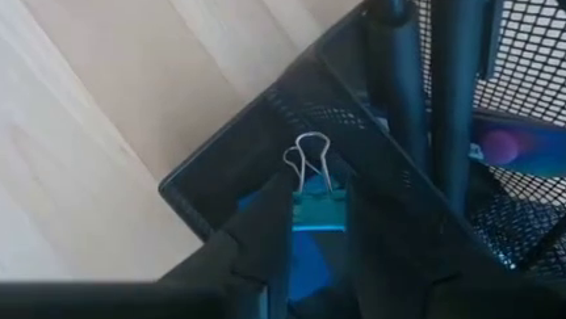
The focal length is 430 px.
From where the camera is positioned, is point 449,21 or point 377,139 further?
point 377,139

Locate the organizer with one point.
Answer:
(478,147)

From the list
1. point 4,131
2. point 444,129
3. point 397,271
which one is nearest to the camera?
point 397,271

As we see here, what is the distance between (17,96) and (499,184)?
18.2 cm

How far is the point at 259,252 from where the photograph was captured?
69 millimetres

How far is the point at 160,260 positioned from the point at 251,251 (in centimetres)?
11.8

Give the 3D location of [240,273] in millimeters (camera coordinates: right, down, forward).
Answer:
(-6, 16, 62)

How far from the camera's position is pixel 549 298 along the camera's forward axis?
39mm

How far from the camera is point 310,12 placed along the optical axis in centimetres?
17.9

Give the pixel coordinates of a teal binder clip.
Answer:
(319, 210)

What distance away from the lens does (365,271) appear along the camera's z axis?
88 millimetres

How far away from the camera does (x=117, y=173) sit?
17.1 cm

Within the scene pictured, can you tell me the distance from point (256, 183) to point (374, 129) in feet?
0.250

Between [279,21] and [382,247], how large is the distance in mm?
126

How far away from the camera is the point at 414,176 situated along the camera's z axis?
0.105 metres

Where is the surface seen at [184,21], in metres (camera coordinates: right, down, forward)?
(-0.041, -0.057, 0.172)

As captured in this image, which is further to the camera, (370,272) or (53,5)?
(53,5)

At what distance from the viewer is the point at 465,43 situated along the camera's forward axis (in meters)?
0.086

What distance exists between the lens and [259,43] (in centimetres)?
17.7
